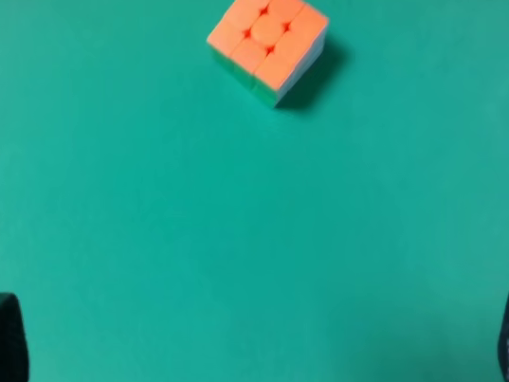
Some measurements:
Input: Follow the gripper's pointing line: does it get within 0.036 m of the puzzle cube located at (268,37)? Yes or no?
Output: Yes
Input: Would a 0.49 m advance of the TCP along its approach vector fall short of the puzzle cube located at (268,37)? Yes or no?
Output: No
